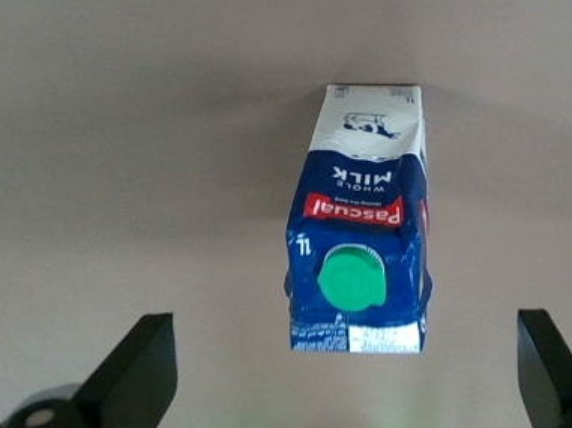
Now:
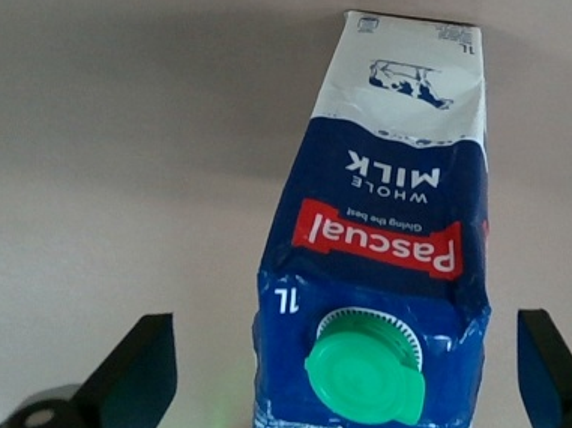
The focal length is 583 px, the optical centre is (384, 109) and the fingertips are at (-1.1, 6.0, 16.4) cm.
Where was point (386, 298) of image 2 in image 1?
[361, 237]
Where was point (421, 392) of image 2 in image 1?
[383, 283]
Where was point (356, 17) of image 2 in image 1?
[333, 88]
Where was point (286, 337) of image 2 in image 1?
[305, 270]
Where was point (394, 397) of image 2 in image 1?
[369, 289]
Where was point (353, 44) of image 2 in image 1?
[332, 105]
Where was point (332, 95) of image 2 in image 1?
[321, 137]
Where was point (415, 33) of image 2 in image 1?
[373, 94]
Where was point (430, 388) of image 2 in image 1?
[389, 283]
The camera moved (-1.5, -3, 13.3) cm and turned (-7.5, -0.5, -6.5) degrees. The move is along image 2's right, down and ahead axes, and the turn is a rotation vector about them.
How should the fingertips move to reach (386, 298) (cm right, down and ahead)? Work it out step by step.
Same point in image 1: (361, 237)
Lens distortion: small
Corrected for the turn = (361, 237) rotated by (7.5, 0.5, 6.5) degrees = (357, 156)
Shift in y = 156 − 298 = -142 px
Pixels from centre = 156 − 109 = 47 px
Depth = (focal length × move down − pixels from centre × move ahead) / shift = (583 × (-3) − 47 × 13.3) / (-142) = (-1749 − 625.1) / (-142) = -2374.1 / (-142) = 16.7 cm
Right of the camera = (x − centre x) × depth / focal length = (386 − 384) × 16.7 / 583 = 0.1 cm
Down from the camera = (y − centre y) × depth / focal length = (298 − 109) × 16.7 / 583 = 5.4 cm
From the fingertips = (right, down, depth) − fingertips = (0.1, 5.4, 16.7) − (-1.1, 6.0, 16.4) = (1.2, -0.6, 0.3) cm
Between the fingers? yes
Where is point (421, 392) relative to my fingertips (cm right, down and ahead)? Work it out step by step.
Same point in image 1: (383, 283)
Lens distortion: small
Corrected for the turn = (383, 283) rotated by (7.5, 0.5, 6.5) degrees = (373, 202)
Shift in y = 202 − 392 = -190 px
Pixels from centre = 202 − 109 = 93 px
Depth = (focal length × move down − pixels from centre × move ahead) / shift = (583 × (-3) − 93 × 13.3) / (-190) = (-1749 − 1236.9) / (-190) = -2985.9 / (-190) = 15.7 cm
Right of the camera = (x − centre x) × depth / focal length = (421 − 384) × 15.7 / 583 = 1.0 cm
Down from the camera = (y − centre y) × depth / focal length = (392 − 109) × 15.7 / 583 = 7.6 cm
From the fingertips = (right, down, depth) − fingertips = (1.0, 7.6, 15.7) − (-1.1, 6.0, 16.4) = (2.1, 1.6, -0.7) cm
Between the fingers? maybe
